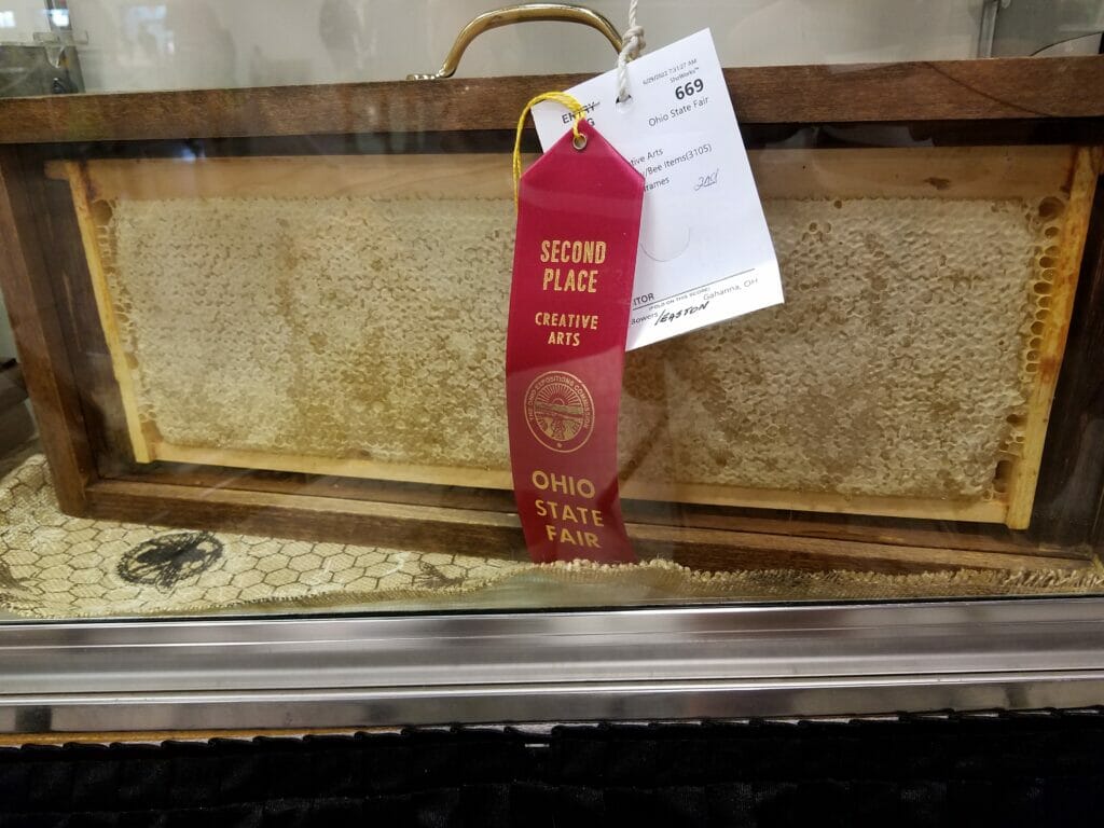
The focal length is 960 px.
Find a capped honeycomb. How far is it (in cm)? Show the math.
Pixel: (693, 406)
Edges: (118, 320), (1038, 360)
Span in pixels = √((1038 - 118)² + (360 - 320)²) = 921 px
True span ≈ 45.2 cm
Depth = focal length · true span / span in pixels = 960 · 45.2 / 921 = 47.1 cm
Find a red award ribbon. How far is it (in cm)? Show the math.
Pixel: (571, 342)
Edges: (565, 557), (576, 100)
Span in pixels = √((576 - 565)² + (557 - 100)²) = 457 px
True span ≈ 20.0 cm
Depth = focal length · true span / span in pixels = 960 · 20.0 / 457 = 42.0 cm
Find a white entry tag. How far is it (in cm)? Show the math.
Pixel: (681, 190)
Edges: (646, 55), (717, 320)
Span in pixels = √((717 - 646)² + (320 - 55)²) = 274 px
True span ≈ 11.1 cm
Depth = focal length · true span / span in pixels = 960 · 11.1 / 274 = 38.9 cm
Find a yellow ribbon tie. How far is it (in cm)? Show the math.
Pixel: (521, 126)
Edges: (513, 208), (570, 95)
Span in pixels = √((570 - 513)² + (208 - 95)²) = 127 px
True span ≈ 5.2 cm
Depth = focal length · true span / span in pixels = 960 · 5.2 / 127 = 39.3 cm
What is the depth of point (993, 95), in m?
0.375
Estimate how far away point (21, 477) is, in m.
0.551
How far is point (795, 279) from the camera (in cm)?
43.3
